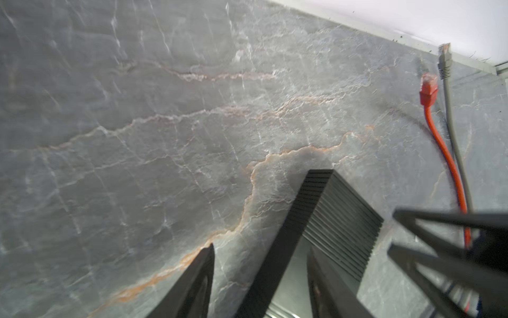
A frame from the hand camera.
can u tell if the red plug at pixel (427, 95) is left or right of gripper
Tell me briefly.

Right, judging by the image.

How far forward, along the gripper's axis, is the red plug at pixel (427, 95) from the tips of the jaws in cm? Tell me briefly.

14.3 cm from the fingertips.

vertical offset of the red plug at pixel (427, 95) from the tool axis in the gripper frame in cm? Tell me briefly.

Roughly 5.5 cm up.

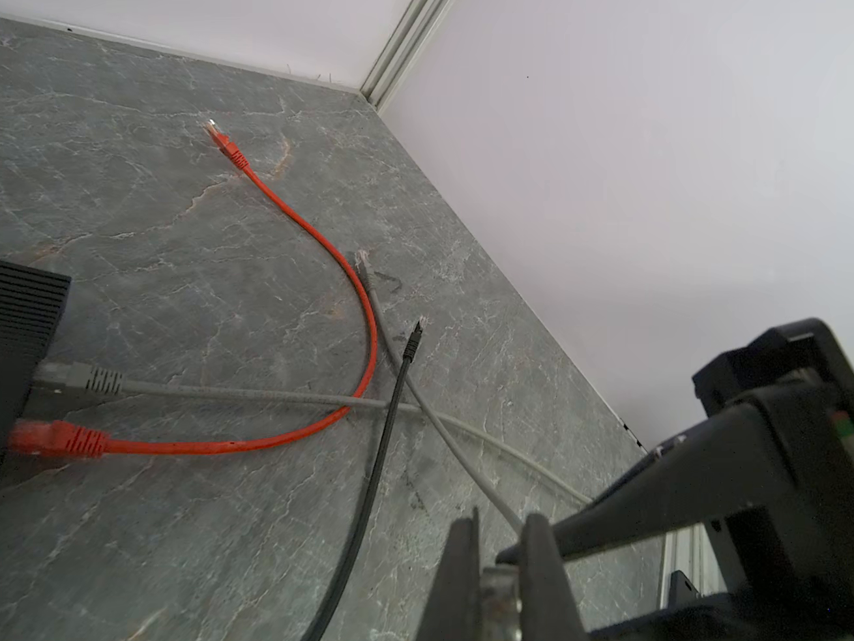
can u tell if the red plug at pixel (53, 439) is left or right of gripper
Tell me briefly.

Left, judging by the image.

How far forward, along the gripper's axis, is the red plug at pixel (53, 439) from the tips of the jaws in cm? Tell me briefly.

9.1 cm from the fingertips.

